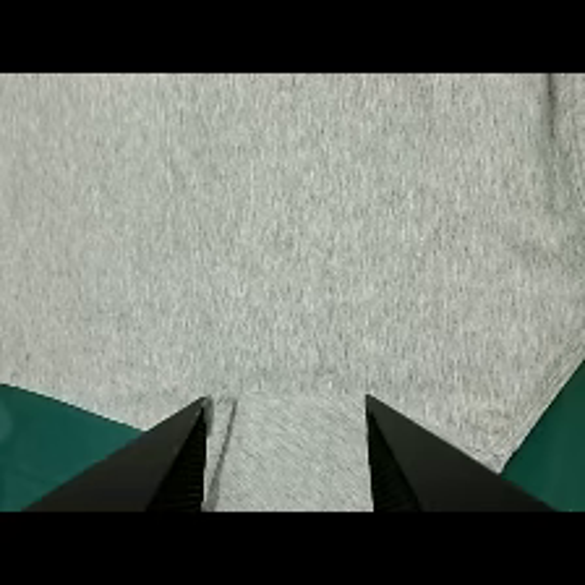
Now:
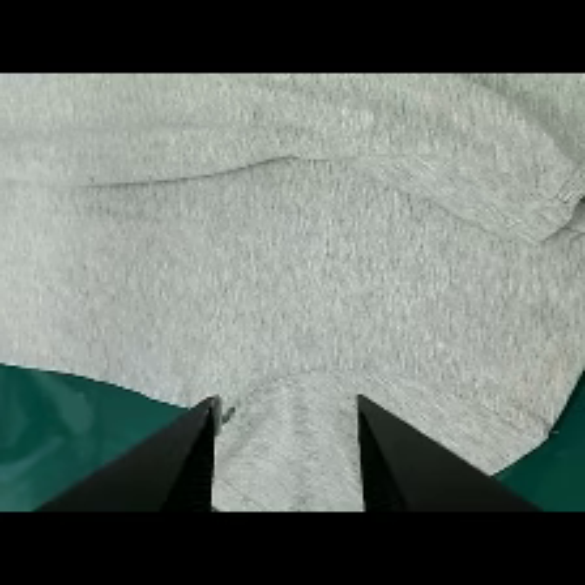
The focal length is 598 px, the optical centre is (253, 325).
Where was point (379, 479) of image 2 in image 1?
on the gripper
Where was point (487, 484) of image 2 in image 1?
on the gripper
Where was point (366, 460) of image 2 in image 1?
on the gripper
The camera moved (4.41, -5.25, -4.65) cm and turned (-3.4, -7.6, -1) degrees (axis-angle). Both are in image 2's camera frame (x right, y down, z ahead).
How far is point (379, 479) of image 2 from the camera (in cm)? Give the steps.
Match in image 1: it moves with the camera, so can't triangulate
Depth by eye ≈ 13.7 cm
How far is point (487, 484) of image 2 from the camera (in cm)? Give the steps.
Match in image 1: it moves with the camera, so can't triangulate
Depth by eye ≈ 11.1 cm
